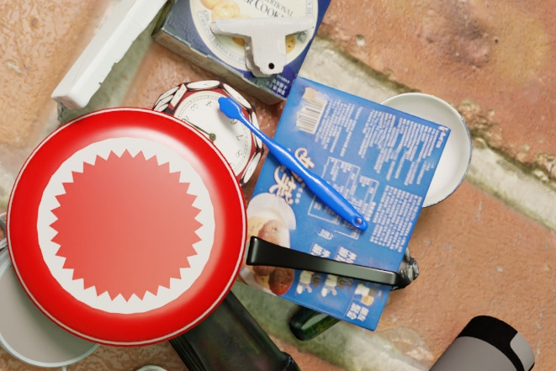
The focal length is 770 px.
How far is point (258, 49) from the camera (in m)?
0.71
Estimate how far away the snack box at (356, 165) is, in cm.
75.3
